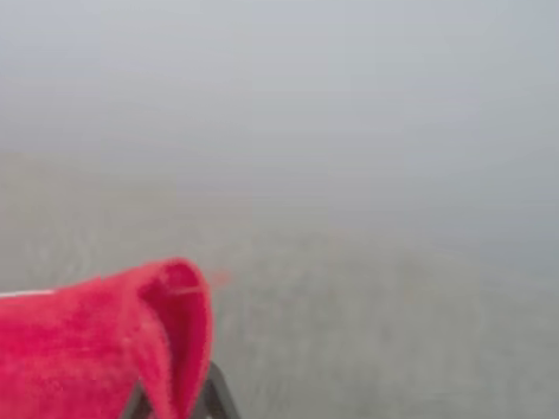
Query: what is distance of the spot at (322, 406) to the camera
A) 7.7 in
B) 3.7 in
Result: A) 7.7 in
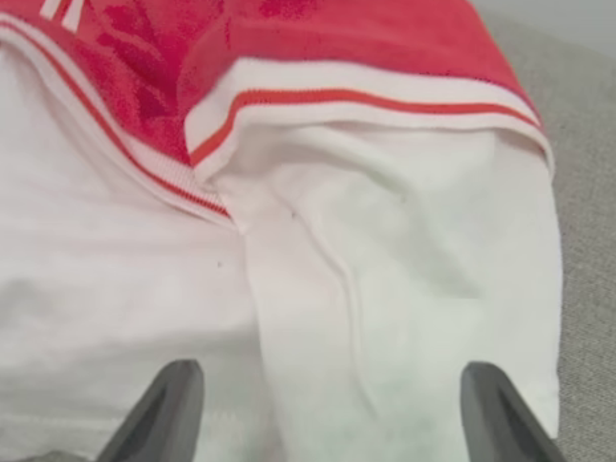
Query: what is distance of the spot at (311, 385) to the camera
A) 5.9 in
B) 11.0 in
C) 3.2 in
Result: A) 5.9 in
